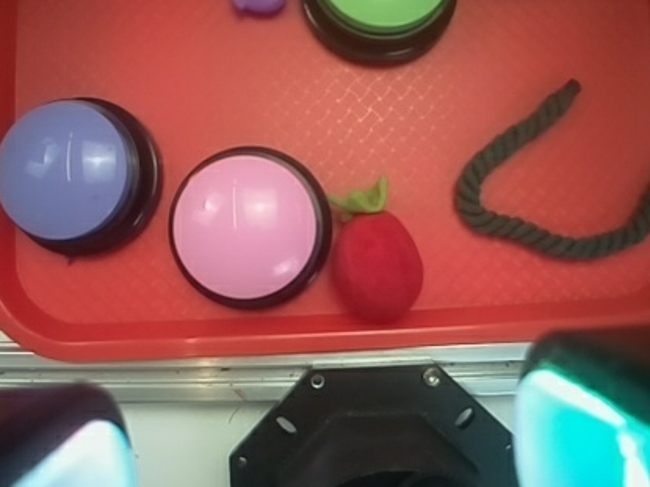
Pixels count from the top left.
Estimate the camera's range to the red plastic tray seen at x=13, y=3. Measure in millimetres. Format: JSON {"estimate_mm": 294}
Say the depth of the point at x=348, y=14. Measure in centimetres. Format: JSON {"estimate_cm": 27}
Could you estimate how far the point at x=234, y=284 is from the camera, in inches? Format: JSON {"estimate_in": 10}
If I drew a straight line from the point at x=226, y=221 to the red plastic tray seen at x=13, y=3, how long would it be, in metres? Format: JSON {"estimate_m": 0.19}
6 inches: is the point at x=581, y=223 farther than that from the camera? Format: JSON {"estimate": true}
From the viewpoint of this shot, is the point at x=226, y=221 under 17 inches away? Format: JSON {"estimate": true}
